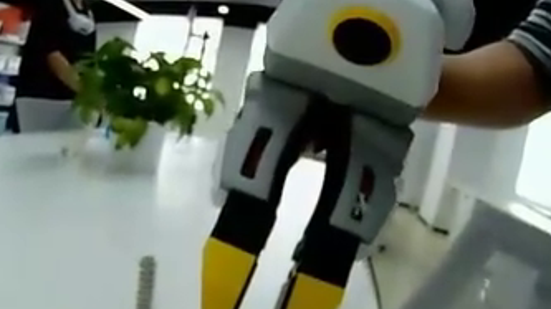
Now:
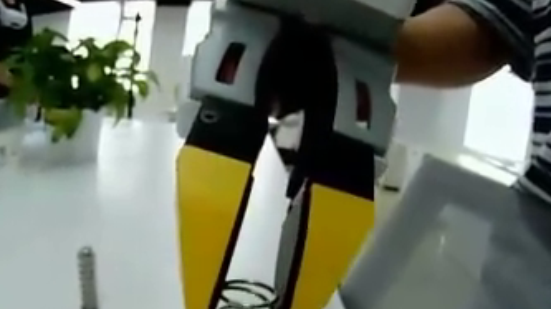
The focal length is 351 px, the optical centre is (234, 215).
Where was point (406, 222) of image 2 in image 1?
[452, 268]
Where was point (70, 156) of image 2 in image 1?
[132, 164]
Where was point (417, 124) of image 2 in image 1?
[471, 167]
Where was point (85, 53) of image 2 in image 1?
[155, 66]
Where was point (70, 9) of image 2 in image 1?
[137, 20]
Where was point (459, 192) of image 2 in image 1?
[507, 240]
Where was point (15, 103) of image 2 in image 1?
[81, 107]
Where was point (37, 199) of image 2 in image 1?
[96, 203]
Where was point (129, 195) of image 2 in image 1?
[188, 211]
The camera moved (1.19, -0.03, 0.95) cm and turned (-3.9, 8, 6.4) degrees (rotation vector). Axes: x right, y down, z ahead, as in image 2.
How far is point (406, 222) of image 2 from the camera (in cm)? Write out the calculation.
Match in image 1: (452, 268)
Lens distortion: too large to triangulate
Estimated depth ≈ 32.1 cm
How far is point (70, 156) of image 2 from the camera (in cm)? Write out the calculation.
Match in image 1: (132, 164)
Lens distortion: too large to triangulate
Estimated depth ≈ 74.0 cm
